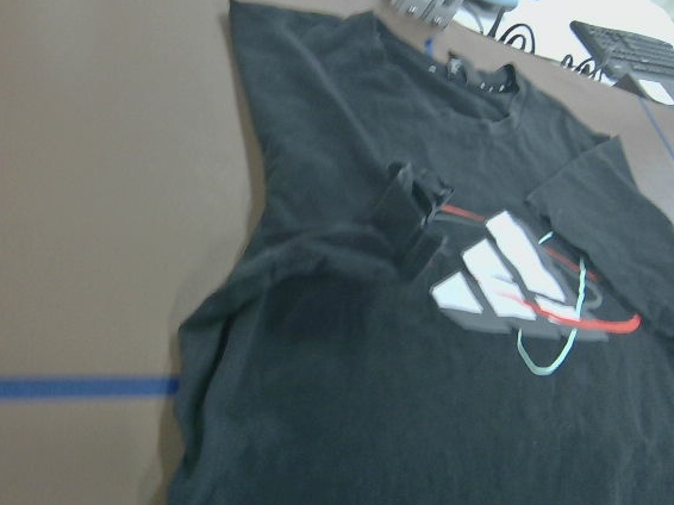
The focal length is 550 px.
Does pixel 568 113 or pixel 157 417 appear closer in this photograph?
pixel 157 417

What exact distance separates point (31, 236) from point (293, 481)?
169 mm

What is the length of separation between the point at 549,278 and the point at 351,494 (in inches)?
10.15

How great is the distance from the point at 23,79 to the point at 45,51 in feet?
0.09

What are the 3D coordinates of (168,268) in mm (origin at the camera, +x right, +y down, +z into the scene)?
(-88, 8, 285)

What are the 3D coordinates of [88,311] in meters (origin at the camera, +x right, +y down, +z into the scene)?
(-0.115, 0.027, 0.254)

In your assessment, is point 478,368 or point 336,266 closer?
point 336,266

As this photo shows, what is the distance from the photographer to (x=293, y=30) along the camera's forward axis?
445 mm

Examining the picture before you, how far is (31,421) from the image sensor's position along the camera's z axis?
0.22 m

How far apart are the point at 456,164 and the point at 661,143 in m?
0.42

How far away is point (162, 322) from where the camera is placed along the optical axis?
0.882ft

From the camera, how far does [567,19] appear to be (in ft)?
3.76

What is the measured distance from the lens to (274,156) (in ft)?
1.17

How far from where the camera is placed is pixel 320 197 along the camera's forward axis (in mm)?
354

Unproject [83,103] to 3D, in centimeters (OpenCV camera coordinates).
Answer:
(-14.4, -8.5, 31.2)

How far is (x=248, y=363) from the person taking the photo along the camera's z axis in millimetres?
277

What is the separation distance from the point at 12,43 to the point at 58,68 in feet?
0.09

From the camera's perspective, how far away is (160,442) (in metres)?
0.24

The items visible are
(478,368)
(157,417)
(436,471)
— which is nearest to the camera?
(157,417)

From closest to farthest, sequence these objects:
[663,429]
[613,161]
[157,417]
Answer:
1. [157,417]
2. [663,429]
3. [613,161]

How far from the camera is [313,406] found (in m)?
0.28

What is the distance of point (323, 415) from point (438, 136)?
0.907 feet

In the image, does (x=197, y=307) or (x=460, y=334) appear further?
(x=460, y=334)
